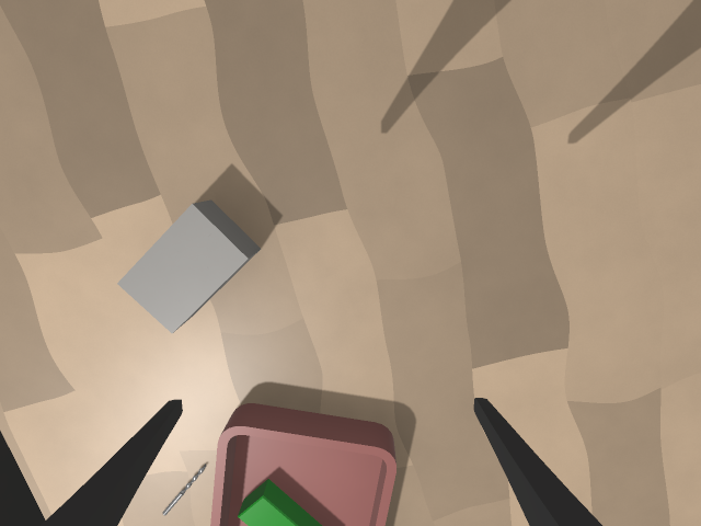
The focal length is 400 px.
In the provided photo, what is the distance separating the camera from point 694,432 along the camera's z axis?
0.911ft

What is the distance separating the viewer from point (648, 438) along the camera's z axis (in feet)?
0.919

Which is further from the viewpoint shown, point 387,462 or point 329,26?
point 387,462

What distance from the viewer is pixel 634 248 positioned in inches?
9.85

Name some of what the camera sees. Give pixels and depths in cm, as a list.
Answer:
- block [188, 264]: 23.2 cm

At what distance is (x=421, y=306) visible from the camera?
0.866 feet

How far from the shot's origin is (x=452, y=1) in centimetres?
22.3

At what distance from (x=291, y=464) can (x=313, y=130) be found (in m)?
0.234

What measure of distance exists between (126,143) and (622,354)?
1.146 feet

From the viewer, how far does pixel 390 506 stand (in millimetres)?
301

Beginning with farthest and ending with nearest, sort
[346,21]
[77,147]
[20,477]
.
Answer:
[20,477]
[77,147]
[346,21]

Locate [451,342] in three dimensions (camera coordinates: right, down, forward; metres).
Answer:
(0.069, 0.054, 0.269)

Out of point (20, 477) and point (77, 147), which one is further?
point (20, 477)

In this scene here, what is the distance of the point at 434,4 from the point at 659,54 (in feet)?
0.429

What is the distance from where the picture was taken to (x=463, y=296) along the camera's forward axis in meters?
0.261

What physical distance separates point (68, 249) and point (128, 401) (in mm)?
115

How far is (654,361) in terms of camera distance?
0.267 metres

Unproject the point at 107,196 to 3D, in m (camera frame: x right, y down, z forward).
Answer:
(-0.155, -0.042, 0.254)
